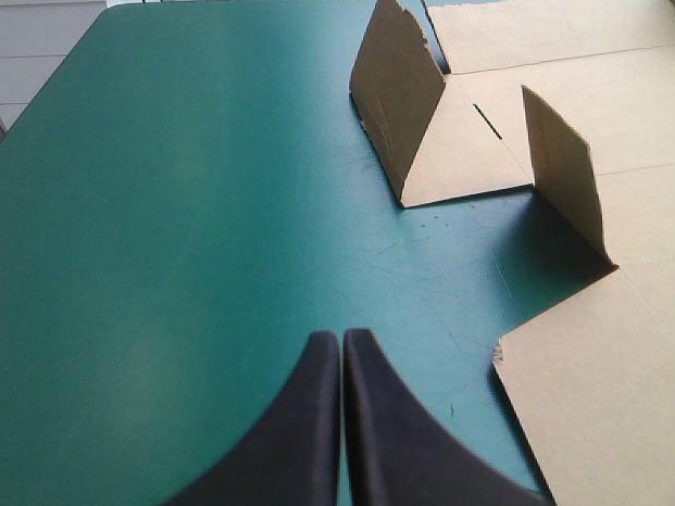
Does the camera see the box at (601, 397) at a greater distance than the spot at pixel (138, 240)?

no

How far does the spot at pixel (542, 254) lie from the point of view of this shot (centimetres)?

35.6 cm

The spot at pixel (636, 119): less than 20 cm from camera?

no

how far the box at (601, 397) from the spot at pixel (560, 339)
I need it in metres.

0.038 m

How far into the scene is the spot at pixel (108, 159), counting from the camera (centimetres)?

45.1 cm

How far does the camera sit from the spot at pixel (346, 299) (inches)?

13.3 in

